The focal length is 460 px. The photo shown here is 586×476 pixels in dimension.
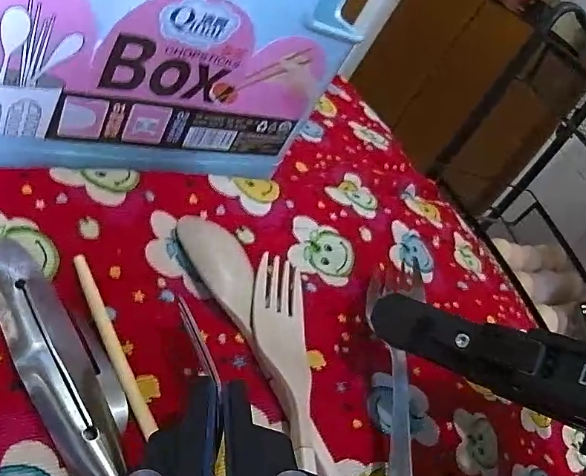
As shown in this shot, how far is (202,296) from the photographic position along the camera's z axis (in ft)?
0.570

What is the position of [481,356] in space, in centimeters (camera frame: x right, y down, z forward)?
(6.7, 4.0, 14.8)

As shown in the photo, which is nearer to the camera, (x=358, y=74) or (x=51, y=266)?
(x=51, y=266)

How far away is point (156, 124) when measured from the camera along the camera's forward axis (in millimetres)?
187

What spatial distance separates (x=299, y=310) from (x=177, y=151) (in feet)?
0.299

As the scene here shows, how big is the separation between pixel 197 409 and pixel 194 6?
13.8cm

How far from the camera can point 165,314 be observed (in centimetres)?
15.8

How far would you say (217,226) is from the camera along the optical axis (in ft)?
0.646

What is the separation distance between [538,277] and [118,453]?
497 mm

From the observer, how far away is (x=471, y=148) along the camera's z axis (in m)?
0.887

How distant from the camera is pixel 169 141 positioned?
7.82 inches

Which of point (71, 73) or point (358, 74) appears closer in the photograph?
point (71, 73)

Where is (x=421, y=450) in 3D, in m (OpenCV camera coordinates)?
(0.057, 0.088, 0.175)

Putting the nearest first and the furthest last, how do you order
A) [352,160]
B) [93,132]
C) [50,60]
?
[50,60]
[93,132]
[352,160]

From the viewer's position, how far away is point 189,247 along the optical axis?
0.181 meters

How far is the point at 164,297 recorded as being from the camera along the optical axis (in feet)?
0.536

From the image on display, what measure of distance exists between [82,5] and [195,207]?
102 millimetres

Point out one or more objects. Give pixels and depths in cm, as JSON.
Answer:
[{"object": "thin metal fork", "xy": [198, 338], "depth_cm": 15.8}, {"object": "wooden fork", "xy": [282, 313], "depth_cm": 18.2}, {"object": "wooden spoon", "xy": [223, 264], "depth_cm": 18.2}, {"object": "chopstick", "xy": [115, 350], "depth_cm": 13.3}]
